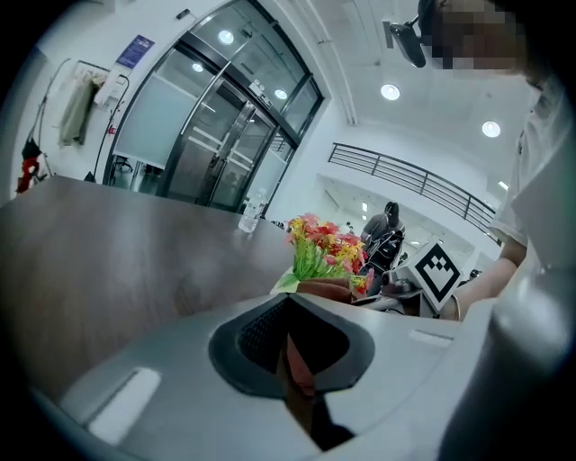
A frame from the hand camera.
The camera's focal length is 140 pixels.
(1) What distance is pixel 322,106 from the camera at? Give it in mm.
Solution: 3297 mm
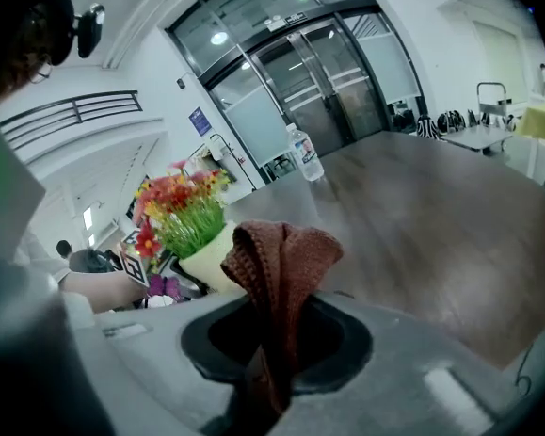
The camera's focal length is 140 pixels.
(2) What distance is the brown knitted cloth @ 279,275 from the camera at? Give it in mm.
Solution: 80 mm
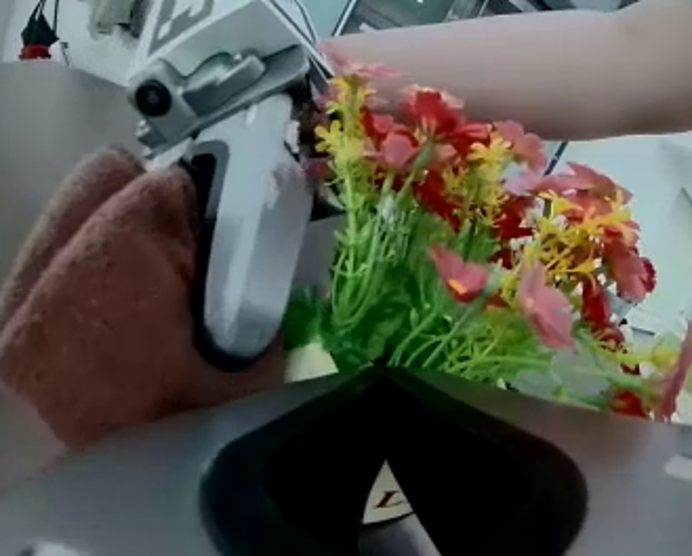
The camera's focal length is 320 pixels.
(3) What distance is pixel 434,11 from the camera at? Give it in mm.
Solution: 1941 mm
